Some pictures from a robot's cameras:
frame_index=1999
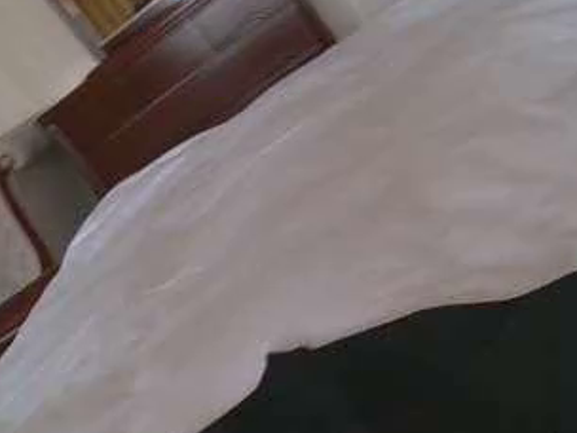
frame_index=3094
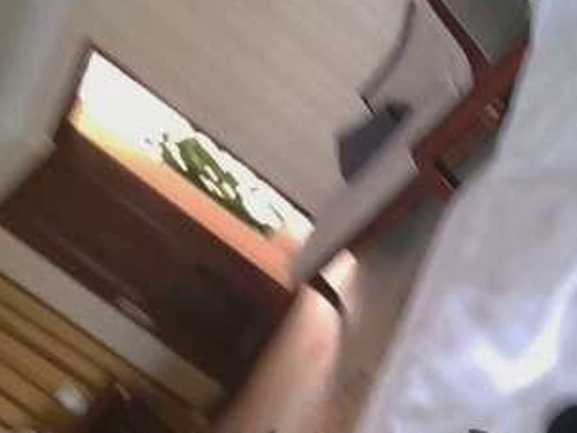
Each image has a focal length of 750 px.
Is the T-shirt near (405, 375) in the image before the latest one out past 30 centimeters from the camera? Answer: yes
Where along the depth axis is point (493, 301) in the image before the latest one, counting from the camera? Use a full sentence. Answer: In camera coordinates, point (493, 301) in the image before the latest one has a depth of 40.0 centimeters.
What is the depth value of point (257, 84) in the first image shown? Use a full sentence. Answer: The range from the camera to point (257, 84) in the first image shown is 297.1 centimeters.
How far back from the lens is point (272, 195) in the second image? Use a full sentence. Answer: In camera coordinates, point (272, 195) in the second image has a depth of 488.9 centimeters.
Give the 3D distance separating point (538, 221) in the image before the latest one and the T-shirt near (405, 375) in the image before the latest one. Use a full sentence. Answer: The distance from point (538, 221) in the image before the latest one to the T-shirt near (405, 375) in the image before the latest one is 12.7 centimeters.
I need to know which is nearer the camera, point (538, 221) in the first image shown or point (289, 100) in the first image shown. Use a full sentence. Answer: Of point (538, 221) in the first image shown and point (289, 100) in the first image shown, the lower depth value goes to point (538, 221) in the first image shown.
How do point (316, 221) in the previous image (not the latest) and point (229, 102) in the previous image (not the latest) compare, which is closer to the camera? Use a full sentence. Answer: Comparing point (316, 221) in the previous image (not the latest) with point (229, 102) in the previous image (not the latest), the nearer to the camera is point (316, 221) in the previous image (not the latest).
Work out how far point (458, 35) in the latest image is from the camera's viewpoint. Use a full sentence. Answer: Point (458, 35) in the latest image appears at a camera distance of 283.5 centimeters.
